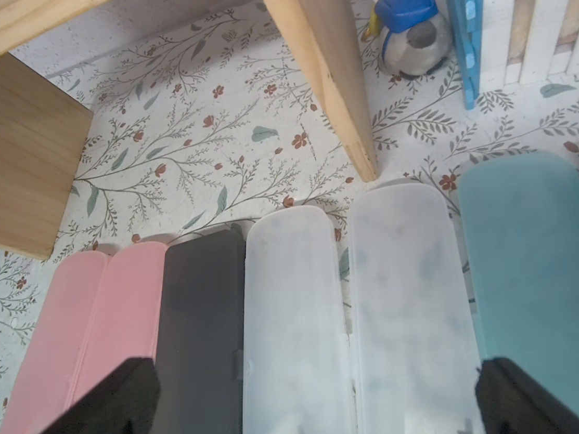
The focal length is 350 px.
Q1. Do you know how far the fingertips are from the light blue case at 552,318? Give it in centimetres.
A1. Around 18.3 cm

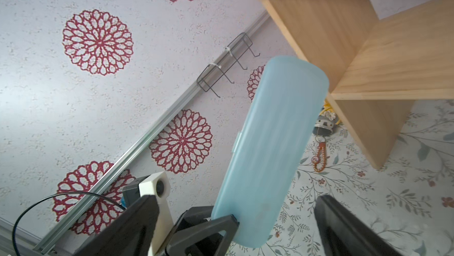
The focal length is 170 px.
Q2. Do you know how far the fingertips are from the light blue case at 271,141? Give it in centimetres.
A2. Around 10.9 cm

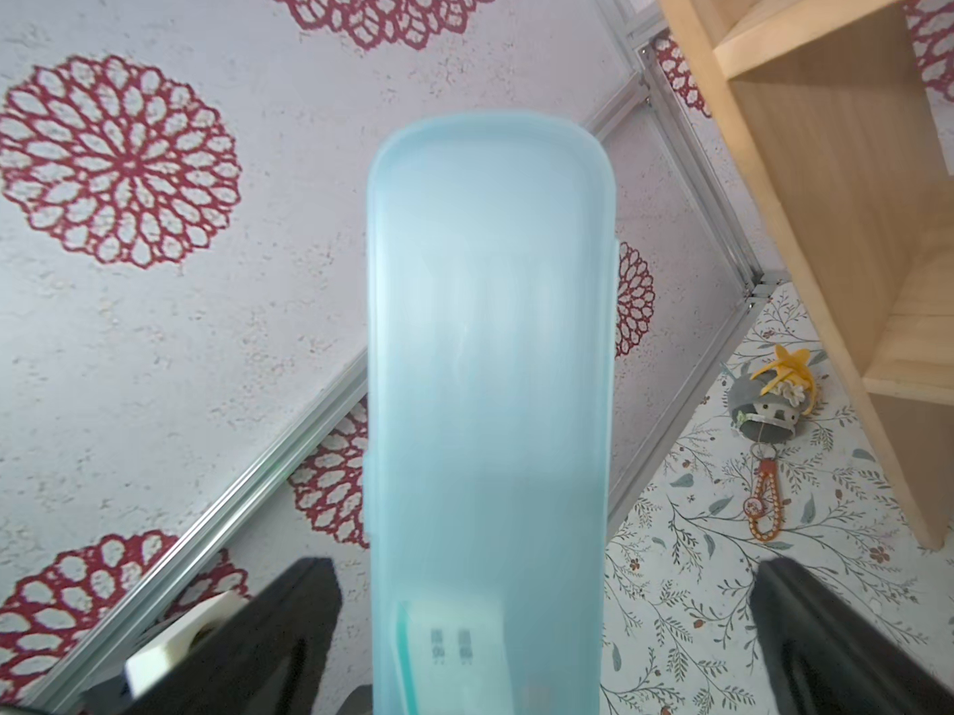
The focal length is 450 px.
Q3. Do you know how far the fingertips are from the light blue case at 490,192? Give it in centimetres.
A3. Around 9.0 cm

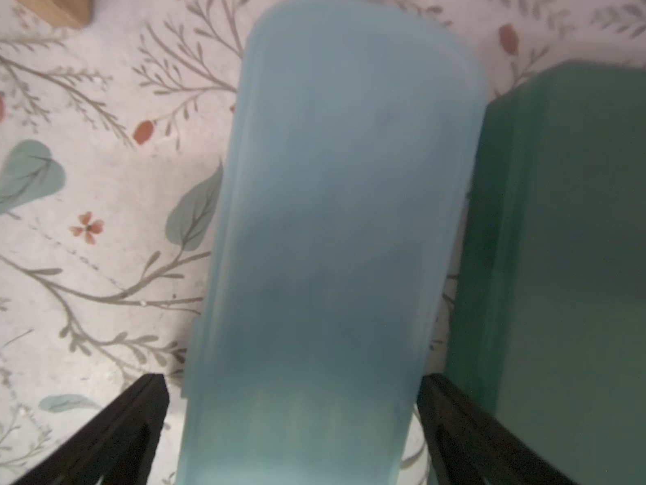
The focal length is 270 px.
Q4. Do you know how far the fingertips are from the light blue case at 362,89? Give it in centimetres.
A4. Around 10.0 cm

